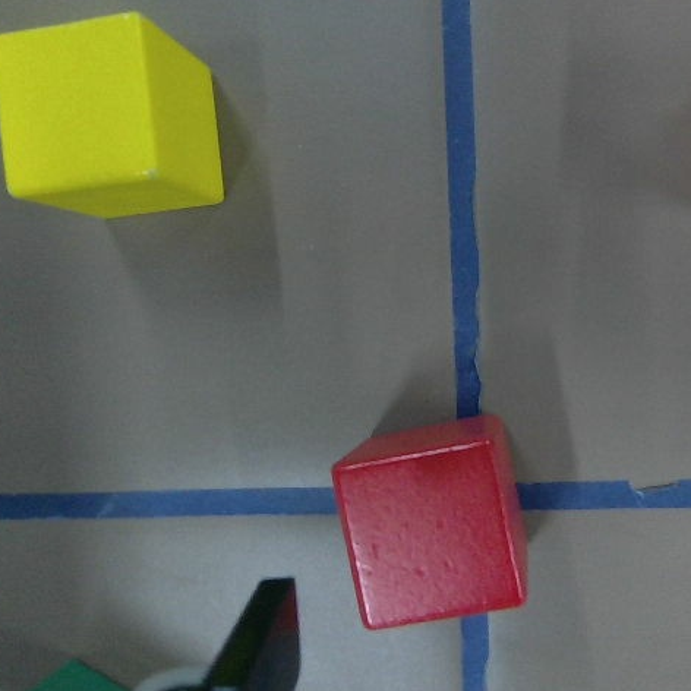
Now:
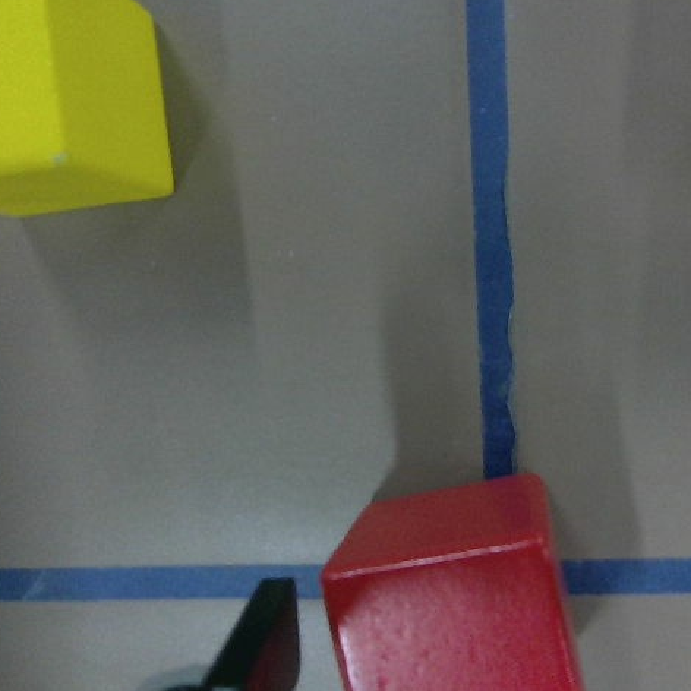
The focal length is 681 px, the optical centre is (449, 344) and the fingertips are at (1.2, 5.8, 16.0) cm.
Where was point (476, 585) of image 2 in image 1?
[442, 474]
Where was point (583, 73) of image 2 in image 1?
[531, 113]
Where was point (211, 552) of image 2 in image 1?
[246, 478]
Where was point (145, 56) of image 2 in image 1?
[206, 99]
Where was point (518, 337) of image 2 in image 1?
[483, 310]
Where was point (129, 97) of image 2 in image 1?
[196, 130]
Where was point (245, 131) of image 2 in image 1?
[278, 155]
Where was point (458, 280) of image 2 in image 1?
[438, 267]
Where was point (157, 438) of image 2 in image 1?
[205, 389]
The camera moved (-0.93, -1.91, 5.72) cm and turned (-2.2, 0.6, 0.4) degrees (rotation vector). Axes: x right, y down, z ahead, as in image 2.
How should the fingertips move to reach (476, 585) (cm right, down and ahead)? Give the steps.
Match in image 1: (442, 474)
Lens distortion: small
With the camera's turn undone = (442, 474) rotated by (2.2, -0.6, -0.4) degrees = (436, 447)
Disparity in y = 447 - 585 = -138 px
Pixels from centre = 447 - 344 = 103 px
Depth = (focal length * move down - pixels from centre * move ahead) / disparity = (681 * (-1.91) - 103 * 5.72) / (-138) = (-1300.71 - 589.16) / (-138) = -1889.87 / (-138) = 13.7 cm
Right of the camera = (x - centre x) * depth / focal length = (476 - 449) * 13.7 / 681 = 0.5 cm
Down from the camera = (y - centre y) * depth / focal length = (585 - 344) * 13.7 / 681 = 4.8 cm
From the fingertips = (right, down, depth) - fingertips = (0.5, 4.8, 13.7) - (1.2, 5.8, 16.0) = (-0.7, -1.0, -2.3) cm
Between the fingers? maybe
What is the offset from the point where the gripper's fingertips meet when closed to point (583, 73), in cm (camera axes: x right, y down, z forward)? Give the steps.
Match in image 1: (531, 113)
Lens distortion: small
With the camera's turn undone = (531, 113) rotated by (2.2, -0.6, -0.4) degrees = (523, 83)
Disparity in x = 523 - 583 = -60 px
Pixels from centre = 523 - 449 = 74 px
Depth = (focal length * move right - pixels from centre * move ahead) / disparity = (681 * (-0.93) - 74 * 5.72) / (-60) = (-633.33 - 423.28) / (-60) = -1056.61 / (-60) = 17.6 cm
Right of the camera = (x - centre x) * depth / focal length = (583 - 449) * 17.6 / 681 = 3.5 cm
Down from the camera = (y - centre y) * depth / focal length = (73 - 344) * 17.6 / 681 = -7.0 cm
From the fingertips = (right, down, depth) - fingertips = (3.5, -7.0, 17.6) - (1.2, 5.8, 16.0) = (2.3, -12.8, 1.6) cm
Between the fingers? no
